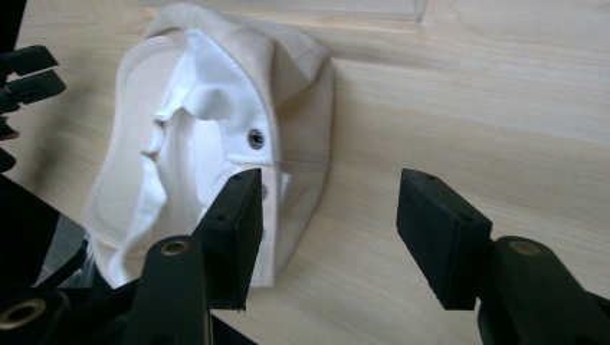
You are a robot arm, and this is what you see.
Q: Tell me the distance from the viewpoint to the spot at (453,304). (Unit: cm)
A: 7.6
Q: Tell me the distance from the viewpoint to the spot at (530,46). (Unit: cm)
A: 17.1
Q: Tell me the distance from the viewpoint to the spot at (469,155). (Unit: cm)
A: 17.9
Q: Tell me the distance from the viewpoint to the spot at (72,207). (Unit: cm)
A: 34.8
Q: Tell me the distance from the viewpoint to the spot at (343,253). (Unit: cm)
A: 20.7
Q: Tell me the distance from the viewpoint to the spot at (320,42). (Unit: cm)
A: 23.0
